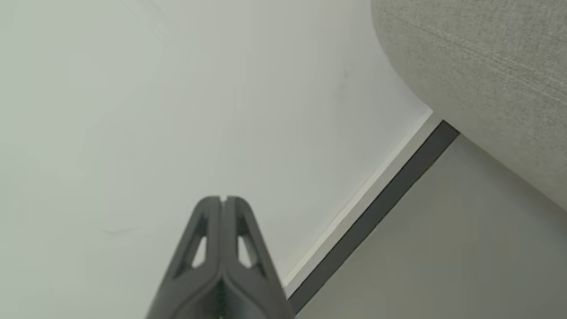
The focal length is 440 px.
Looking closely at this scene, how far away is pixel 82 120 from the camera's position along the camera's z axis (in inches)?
21.58

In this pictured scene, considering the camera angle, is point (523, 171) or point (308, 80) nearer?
point (523, 171)

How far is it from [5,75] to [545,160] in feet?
1.803

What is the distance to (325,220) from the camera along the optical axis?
2.400 feet

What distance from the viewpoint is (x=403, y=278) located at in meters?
0.669

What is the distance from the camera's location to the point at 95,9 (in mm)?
493

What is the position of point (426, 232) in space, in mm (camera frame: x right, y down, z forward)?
(208, 108, 673)

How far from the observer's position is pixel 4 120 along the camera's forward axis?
0.521m

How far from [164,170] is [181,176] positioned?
0.027 metres

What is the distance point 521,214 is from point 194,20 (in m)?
0.469

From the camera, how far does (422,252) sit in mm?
663

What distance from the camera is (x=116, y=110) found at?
0.554 m

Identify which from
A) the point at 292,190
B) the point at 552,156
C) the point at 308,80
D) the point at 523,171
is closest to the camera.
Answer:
the point at 552,156

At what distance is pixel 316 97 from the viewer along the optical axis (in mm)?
621

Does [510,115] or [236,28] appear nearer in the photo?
[510,115]

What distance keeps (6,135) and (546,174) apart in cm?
57.8

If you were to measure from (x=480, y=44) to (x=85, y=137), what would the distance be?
475 mm

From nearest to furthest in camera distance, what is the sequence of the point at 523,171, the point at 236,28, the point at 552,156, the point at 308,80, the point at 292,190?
the point at 552,156, the point at 523,171, the point at 236,28, the point at 308,80, the point at 292,190

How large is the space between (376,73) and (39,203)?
510mm

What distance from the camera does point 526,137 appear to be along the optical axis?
0.885ft

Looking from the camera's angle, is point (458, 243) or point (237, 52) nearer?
point (237, 52)

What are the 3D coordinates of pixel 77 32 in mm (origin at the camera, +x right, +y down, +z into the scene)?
(-246, -152, 500)

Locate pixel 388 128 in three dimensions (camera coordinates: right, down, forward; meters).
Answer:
(0.152, -0.046, 0.675)
